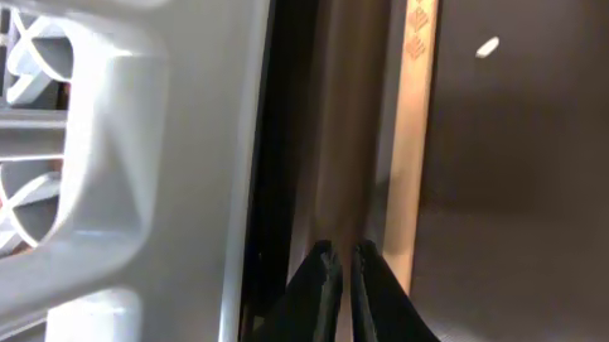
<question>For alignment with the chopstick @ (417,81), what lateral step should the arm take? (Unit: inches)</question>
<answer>Right 0.8 in.</answer>
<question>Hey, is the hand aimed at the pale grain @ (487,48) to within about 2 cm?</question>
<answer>No.</answer>
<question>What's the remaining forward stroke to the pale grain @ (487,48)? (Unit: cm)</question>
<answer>About 2.2 cm.</answer>
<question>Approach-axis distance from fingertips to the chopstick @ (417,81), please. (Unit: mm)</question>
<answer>About 23 mm.</answer>
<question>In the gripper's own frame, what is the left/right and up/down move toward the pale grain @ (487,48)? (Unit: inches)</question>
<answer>Right 1.4 in and up 1.8 in.</answer>
